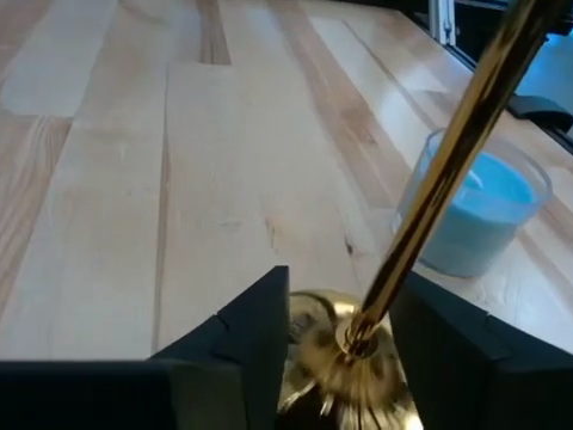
In the real scene, the point at (528, 263) and the point at (266, 351) are separated by 15.5 cm, point to point.
Straight-line distance, the point at (191, 106) to the point at (486, 178): 16.5 cm.
The range from the camera to the point at (327, 200) is 18.7 cm.
Of the point at (371, 374) and the point at (528, 263), the shallower in depth is the point at (371, 374).
The depth of the point at (191, 106) is 23.1 cm.
Along the camera's viewing axis, the point at (486, 178) is 15.8 cm out.
The distance from the point at (371, 374) to the point at (327, 200) is 9.5 cm.
Depth comparison of the point at (343, 356) and the point at (266, 351): the farther is the point at (343, 356).
